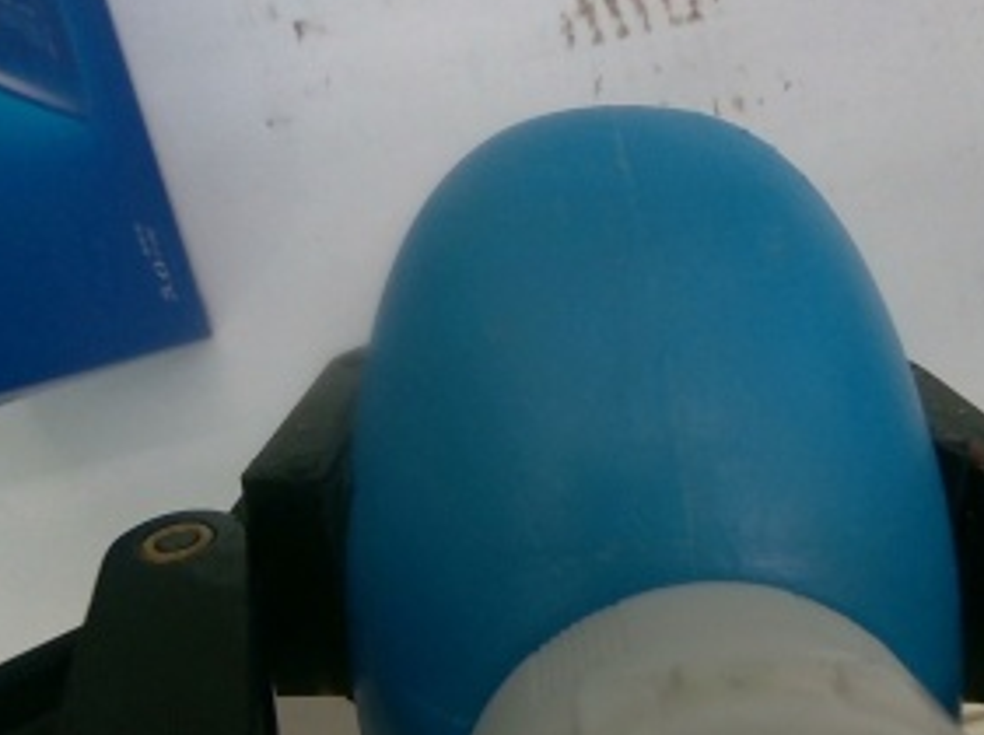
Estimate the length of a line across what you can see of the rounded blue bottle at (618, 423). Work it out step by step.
Actual span ≈ 5.9 cm
Edge pixels: (355, 452), (912, 392)
Apparent span = √((912 − 355)² + (452 − 392)²) = 560 px
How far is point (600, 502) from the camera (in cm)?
6.7
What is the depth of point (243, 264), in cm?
34.6
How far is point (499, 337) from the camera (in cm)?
7.6
